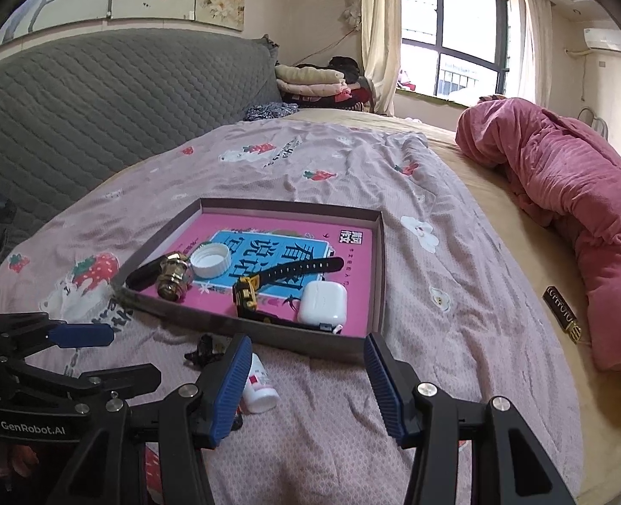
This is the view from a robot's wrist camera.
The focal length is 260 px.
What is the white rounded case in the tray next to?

It is next to a black and gold wristwatch.

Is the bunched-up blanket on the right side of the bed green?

No, the bunched-up blanket on the right is pink.

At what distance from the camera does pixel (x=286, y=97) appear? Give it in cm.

The depth is 173.4 centimeters.

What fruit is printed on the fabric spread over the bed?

Red strawberries are printed on it.

